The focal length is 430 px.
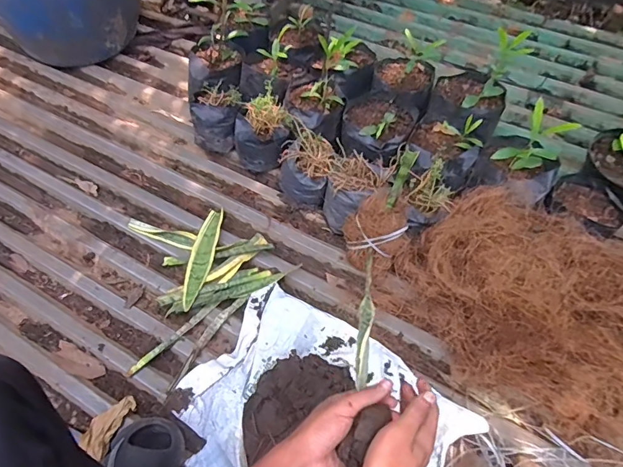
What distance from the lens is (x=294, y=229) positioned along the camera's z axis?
37.57 inches

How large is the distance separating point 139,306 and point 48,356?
18.7 centimetres

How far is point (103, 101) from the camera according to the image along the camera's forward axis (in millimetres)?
1156

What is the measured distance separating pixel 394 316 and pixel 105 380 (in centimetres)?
54.7

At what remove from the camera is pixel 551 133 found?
120.5 centimetres

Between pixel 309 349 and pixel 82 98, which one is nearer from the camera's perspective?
pixel 309 349

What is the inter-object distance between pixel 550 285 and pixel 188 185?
2.430 feet

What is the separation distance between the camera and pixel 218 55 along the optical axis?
1.090 m

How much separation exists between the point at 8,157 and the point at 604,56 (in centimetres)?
167.5

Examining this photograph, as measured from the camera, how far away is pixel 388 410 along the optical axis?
0.487 metres

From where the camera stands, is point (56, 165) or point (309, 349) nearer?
point (309, 349)

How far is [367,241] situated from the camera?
0.863 m

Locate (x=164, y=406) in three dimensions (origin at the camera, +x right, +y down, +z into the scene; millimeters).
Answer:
(-256, 298, 709)

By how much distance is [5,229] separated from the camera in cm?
88.3

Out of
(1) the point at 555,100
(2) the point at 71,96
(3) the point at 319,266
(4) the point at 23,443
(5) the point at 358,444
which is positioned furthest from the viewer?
(1) the point at 555,100

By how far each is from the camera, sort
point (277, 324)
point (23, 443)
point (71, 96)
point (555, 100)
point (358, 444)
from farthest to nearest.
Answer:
point (555, 100) → point (71, 96) → point (277, 324) → point (358, 444) → point (23, 443)

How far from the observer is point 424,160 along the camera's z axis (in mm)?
942

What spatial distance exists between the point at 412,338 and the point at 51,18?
112.1cm

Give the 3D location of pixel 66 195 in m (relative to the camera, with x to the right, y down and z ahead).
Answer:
(-0.588, -0.092, 0.953)

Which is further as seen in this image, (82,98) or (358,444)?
(82,98)

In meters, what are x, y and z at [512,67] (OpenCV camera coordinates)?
(0.544, -0.464, 1.318)

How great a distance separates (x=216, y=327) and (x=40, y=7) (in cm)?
90.5

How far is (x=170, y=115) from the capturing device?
1141 mm
